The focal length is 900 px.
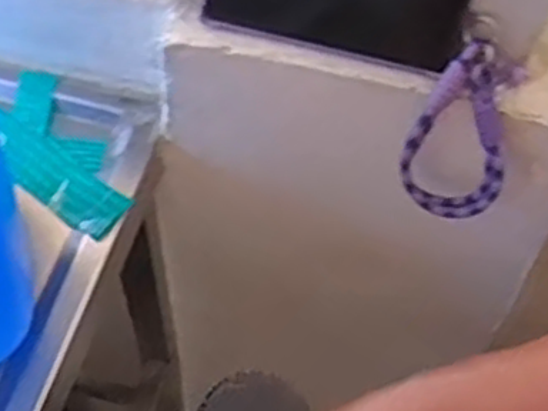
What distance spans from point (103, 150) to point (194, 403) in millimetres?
526

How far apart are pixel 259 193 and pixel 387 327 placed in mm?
188

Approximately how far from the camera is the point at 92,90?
0.708m

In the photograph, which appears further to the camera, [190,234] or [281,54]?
[190,234]

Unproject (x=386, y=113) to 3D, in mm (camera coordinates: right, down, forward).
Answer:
(75, -61, 598)

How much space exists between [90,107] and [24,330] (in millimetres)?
198

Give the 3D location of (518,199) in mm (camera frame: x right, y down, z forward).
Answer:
(174, -5, 635)

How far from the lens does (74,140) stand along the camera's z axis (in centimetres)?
69.5

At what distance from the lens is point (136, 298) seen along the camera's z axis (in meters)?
0.908

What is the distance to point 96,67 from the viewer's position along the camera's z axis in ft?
2.271

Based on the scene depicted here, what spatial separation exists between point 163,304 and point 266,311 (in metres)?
0.110

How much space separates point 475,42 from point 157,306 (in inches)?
18.58

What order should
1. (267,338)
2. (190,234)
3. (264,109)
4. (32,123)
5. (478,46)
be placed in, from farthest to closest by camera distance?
(267,338) > (190,234) > (32,123) > (264,109) > (478,46)

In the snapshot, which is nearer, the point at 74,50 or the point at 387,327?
the point at 74,50

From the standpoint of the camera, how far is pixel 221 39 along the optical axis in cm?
59.6

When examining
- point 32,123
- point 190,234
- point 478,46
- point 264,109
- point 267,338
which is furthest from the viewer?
point 267,338

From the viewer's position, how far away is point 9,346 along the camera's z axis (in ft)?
1.918

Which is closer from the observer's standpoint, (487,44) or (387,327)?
(487,44)

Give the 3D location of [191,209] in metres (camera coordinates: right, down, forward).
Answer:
(-0.069, 0.003, 0.758)

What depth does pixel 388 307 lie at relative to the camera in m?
0.778

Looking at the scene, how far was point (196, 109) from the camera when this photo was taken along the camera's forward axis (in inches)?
25.47

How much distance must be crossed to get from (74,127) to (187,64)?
0.138 meters

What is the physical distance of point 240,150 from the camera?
66.8cm
